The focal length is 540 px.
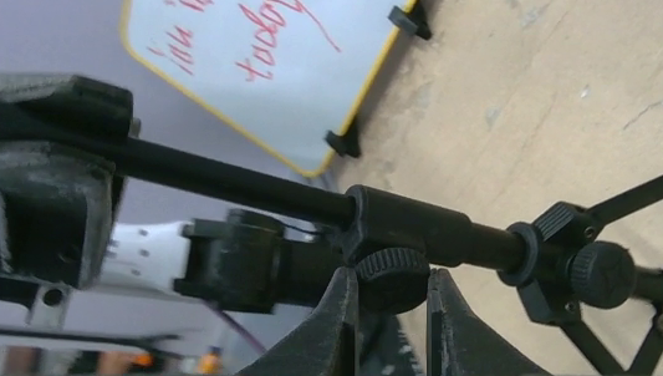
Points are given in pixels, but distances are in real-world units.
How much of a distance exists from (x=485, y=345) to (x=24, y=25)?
2.297 feet

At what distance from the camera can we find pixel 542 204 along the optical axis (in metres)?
0.308

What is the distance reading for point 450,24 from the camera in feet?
1.490

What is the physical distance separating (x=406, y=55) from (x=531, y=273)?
38.6 centimetres

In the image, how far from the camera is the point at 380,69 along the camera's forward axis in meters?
0.576

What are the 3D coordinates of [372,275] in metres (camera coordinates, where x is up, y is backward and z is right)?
(-0.023, -0.140, 0.011)

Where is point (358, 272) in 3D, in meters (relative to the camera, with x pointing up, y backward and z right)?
(-0.022, -0.142, 0.008)

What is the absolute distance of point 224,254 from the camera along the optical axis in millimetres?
467

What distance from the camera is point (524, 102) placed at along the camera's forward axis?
0.344 metres

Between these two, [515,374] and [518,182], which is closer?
[515,374]

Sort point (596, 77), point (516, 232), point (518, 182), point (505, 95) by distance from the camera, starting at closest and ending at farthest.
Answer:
point (516, 232) < point (596, 77) < point (518, 182) < point (505, 95)

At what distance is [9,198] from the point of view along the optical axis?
0.486 feet

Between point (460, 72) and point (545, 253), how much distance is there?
0.281m

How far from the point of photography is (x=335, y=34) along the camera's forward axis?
53.0cm

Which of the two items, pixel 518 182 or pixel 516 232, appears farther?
pixel 518 182

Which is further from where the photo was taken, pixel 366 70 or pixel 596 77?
pixel 366 70

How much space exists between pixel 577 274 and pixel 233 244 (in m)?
0.344

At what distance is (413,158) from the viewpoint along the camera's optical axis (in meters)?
0.471

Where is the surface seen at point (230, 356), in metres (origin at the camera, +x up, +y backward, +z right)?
(-0.288, -0.932, -0.169)

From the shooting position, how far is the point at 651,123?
248 mm

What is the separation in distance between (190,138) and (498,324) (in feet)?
1.768

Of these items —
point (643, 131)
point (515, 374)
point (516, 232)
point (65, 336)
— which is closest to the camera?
point (515, 374)

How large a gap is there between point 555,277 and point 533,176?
0.162 meters
